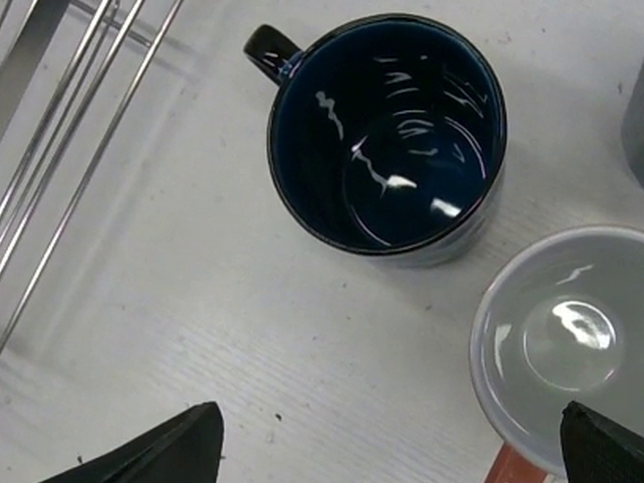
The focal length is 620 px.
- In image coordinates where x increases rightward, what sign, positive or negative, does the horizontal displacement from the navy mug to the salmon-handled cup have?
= positive
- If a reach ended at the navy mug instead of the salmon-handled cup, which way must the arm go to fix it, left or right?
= right
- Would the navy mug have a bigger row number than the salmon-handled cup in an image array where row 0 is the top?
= no
